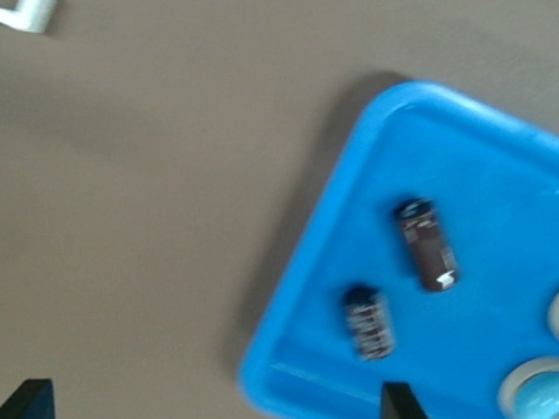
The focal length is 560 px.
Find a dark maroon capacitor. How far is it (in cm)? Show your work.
Location: (416, 218)
Opposite edges: (410, 200), (445, 289)
Apparent size = √((445 − 410)² + (289 − 200)²) = 96 px
True size ≈ 6.6 cm
Depth = focal length × true size ÷ apparent size = 560 × 6.6 ÷ 96 = 38.5 cm
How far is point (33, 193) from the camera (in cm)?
38.6
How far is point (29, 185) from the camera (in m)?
0.384
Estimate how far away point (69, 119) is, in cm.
36.9
